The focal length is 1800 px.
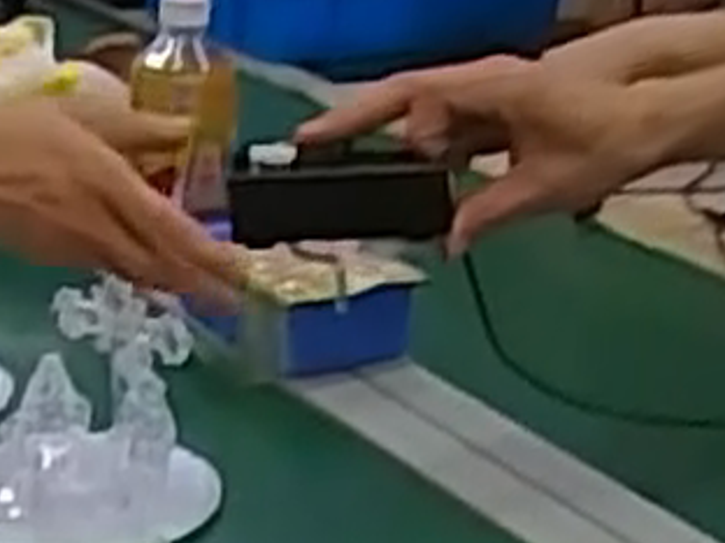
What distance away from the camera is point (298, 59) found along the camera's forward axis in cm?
180.4

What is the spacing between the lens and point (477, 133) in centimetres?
86.2

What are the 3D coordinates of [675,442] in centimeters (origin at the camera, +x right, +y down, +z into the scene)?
(17.0, 9.2, 96.7)

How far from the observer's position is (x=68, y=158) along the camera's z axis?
82.0cm

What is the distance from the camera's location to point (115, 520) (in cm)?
87.1

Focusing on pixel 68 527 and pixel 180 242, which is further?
pixel 68 527

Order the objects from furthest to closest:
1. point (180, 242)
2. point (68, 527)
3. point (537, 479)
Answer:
1. point (537, 479)
2. point (68, 527)
3. point (180, 242)

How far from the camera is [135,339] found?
2.950 ft

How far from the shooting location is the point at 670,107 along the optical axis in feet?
2.802

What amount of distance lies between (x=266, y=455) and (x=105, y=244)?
20.6 cm

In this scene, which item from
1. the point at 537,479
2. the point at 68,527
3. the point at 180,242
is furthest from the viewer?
the point at 537,479

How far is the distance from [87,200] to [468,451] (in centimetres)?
29.8

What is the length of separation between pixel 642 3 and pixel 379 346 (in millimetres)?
737

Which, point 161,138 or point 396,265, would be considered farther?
point 396,265

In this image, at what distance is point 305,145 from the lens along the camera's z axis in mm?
837

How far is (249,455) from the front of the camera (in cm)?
96.8

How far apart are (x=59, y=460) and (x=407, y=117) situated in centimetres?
25.0

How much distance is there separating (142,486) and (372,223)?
17.5 centimetres

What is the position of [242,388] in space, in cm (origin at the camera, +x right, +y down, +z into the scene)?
(-6.8, 6.7, 103.3)

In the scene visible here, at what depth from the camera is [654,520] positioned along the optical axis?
36.46 inches

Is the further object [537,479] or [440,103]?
[537,479]

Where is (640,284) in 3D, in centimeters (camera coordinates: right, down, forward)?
(21.7, 0.9, 140.5)

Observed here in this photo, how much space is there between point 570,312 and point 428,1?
22.53 inches
